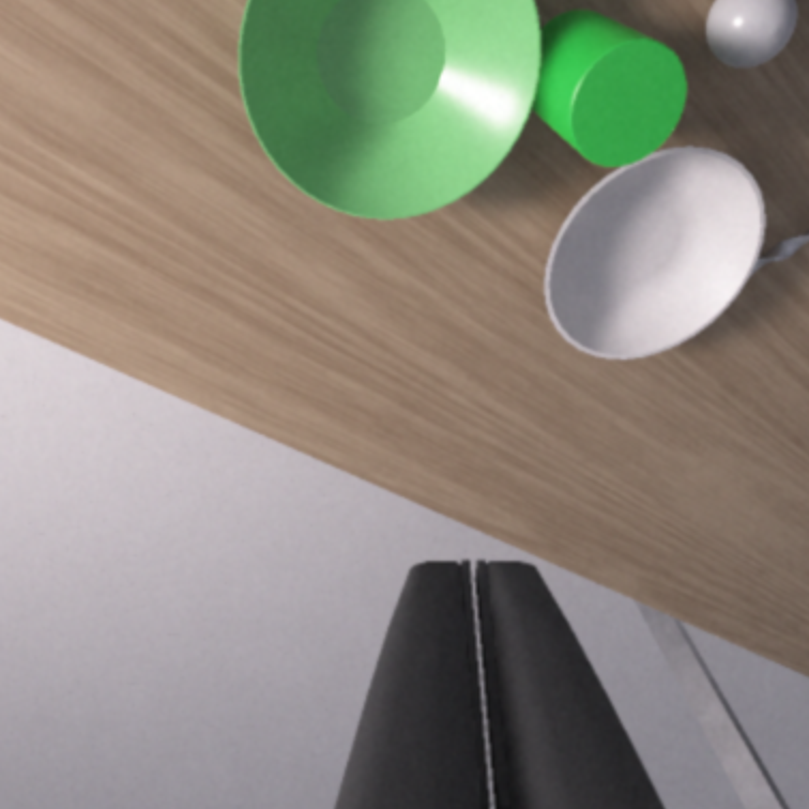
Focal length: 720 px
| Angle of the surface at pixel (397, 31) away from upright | 90 deg |
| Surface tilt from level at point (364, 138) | 40 deg |
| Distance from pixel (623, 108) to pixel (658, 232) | 142mm |
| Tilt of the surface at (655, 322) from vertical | 44 deg |
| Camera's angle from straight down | 40 deg |
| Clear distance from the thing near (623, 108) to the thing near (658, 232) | 22mm |
